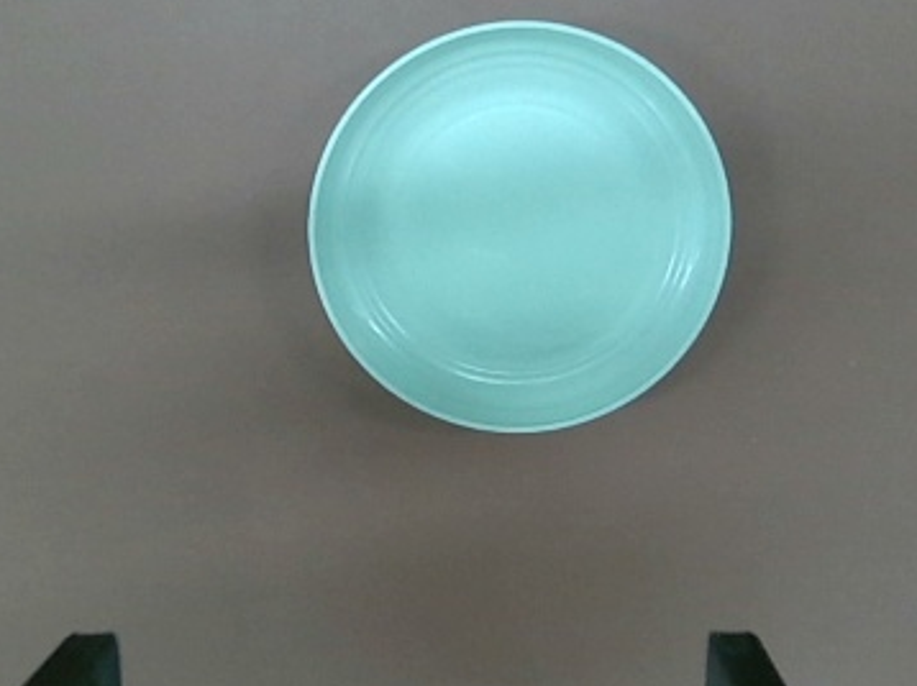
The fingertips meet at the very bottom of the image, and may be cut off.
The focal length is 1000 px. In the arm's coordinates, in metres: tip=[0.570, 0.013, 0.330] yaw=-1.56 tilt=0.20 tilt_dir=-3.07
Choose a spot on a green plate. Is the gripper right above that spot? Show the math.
Green plate: at (518, 229)
Going straight down, the gripper lands at: (448, 211)
Error right in the image ≈ 0.034 m
Error up in the image ≈ -0.009 m
Image right, in the arm's axes = (cos(yaw), sin(yaw)) = (cos(-1.56), sin(-1.56)) = (0.011, -1.000)
Image up, in the arm's axes = (-sin(yaw), cos(yaw)) = (1.000, 0.011)
Move = error right * image right + error up * image up = 0.034 * (0.011, -1.000) + (-0.009) * (1.000, 0.011) = (-0.009, -0.034) m
Goal = tip + move = (0.570, 0.013) + (-0.009, -0.034) = (0.561, -0.021) m
Length of the move = sqrt((-0.009)^2 + (-0.034)^2) = 0.035 m
Lined up (within 0.02 m)? 0.035 >= 0.02, so no
